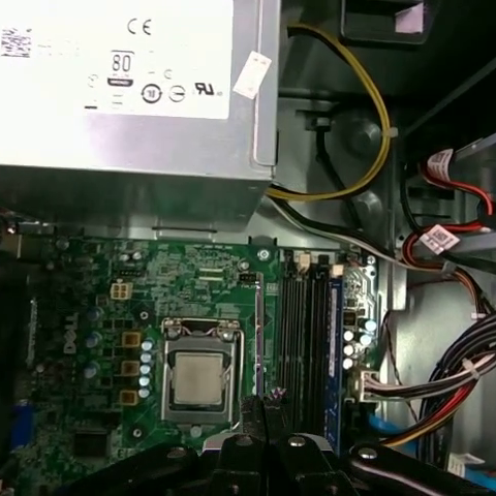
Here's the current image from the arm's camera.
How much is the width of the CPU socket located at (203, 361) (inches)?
That'd be about 2.0 inches.
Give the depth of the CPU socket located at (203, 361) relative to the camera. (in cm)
The depth is 26.2 centimetres.
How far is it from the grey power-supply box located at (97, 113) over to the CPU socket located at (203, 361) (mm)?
I'd say 175 millimetres.
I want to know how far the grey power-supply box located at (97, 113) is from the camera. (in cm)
Approximately 13.1 centimetres.
